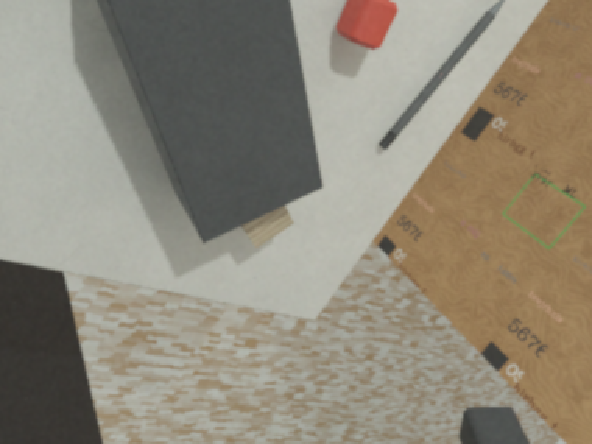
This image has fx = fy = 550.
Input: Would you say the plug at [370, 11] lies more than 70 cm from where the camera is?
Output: No.
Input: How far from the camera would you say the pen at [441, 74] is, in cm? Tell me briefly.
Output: 36.6 cm from the camera.
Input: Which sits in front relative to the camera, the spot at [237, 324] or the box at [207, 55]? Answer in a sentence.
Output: The nearer one is the box at [207, 55].
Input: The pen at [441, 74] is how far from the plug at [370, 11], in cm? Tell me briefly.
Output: Approximately 9.3 cm.
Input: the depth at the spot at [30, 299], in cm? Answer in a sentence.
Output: I'd estimate 83.3 cm.
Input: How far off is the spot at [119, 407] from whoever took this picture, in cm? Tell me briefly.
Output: 182.6 cm.
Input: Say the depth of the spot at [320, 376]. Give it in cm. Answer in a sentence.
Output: The camera is 227.7 cm from the spot at [320, 376].
